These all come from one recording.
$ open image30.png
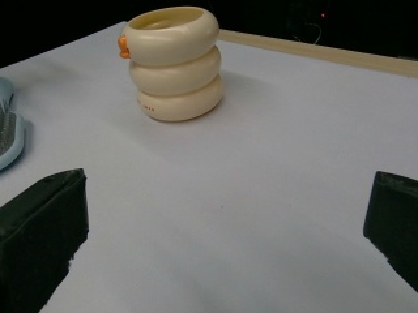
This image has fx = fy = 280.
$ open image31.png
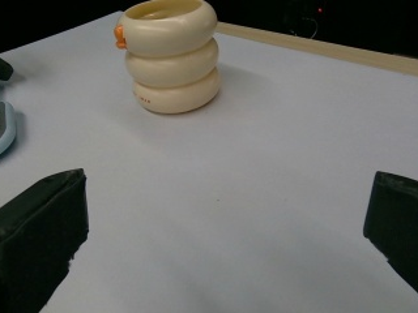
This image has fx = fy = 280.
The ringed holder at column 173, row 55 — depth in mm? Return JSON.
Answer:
{"estimate_mm": 267}
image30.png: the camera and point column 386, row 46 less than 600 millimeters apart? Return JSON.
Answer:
{"estimate": false}
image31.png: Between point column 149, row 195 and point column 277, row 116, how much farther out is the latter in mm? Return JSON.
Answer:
{"estimate_mm": 66}
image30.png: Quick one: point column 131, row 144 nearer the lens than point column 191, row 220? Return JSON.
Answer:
{"estimate": false}
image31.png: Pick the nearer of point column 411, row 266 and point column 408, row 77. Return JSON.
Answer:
{"estimate": "point column 411, row 266"}
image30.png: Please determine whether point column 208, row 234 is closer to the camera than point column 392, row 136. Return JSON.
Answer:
{"estimate": true}
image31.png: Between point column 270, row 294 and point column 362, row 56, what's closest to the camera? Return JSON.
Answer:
{"estimate": "point column 270, row 294"}
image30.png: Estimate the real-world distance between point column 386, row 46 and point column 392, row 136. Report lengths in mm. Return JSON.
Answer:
{"estimate_mm": 1288}
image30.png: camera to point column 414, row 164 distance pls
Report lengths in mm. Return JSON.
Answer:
{"estimate_mm": 235}
